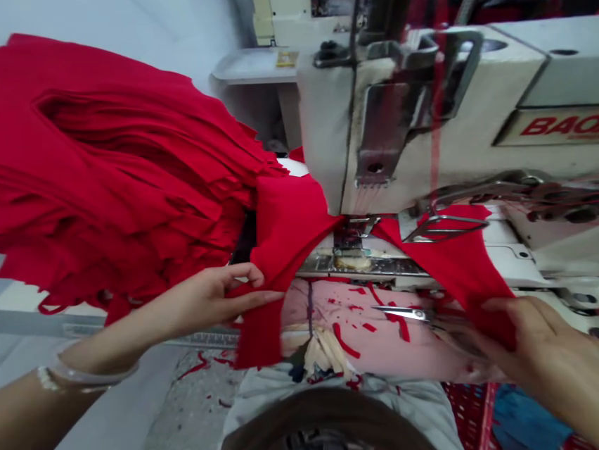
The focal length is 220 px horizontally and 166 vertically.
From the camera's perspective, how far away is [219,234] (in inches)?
14.82

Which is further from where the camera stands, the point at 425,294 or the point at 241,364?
the point at 425,294

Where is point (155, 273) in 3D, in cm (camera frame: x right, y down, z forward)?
(-20.6, 9.2, 31.8)

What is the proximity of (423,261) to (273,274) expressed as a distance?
0.543 feet

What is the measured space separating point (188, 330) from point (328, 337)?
170 millimetres

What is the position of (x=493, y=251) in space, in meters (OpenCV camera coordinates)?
(0.219, 0.040, 0.235)

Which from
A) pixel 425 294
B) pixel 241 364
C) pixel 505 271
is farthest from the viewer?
pixel 425 294

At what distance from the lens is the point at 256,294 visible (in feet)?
0.732

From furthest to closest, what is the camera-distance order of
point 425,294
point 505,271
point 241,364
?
1. point 425,294
2. point 505,271
3. point 241,364

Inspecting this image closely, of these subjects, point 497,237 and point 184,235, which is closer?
point 497,237

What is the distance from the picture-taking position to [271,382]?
366 millimetres

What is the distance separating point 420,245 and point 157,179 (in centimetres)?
32.7

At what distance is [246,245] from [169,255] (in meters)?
0.135

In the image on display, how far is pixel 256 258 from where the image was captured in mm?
282

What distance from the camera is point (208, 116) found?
12.67 inches

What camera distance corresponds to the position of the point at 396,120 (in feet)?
0.309

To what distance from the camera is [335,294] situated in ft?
0.997

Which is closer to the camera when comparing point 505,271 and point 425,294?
point 505,271

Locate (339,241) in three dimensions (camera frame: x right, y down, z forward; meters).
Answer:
(0.050, 0.028, 0.268)

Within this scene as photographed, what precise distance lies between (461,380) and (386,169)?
365mm

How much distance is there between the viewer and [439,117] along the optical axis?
0.089 metres

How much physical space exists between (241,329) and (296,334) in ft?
0.332

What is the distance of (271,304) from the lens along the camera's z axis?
22.6cm
